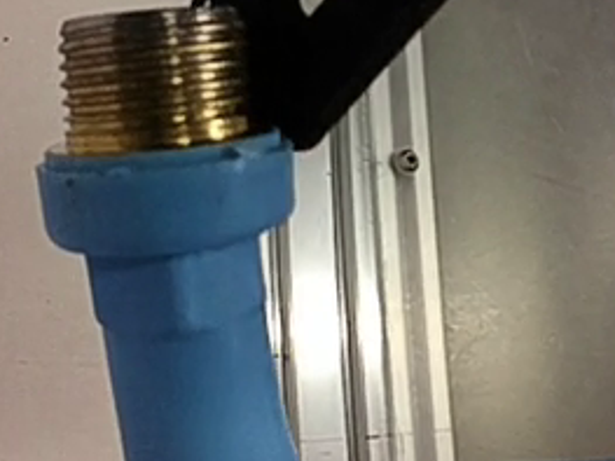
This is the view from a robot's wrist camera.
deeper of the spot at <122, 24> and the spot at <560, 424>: the spot at <560, 424>
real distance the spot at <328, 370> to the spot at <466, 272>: 8 centimeters
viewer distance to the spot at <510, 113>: 39 centimeters
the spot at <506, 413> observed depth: 35 centimeters
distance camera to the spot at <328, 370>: 33 centimeters
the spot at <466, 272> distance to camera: 36 centimeters
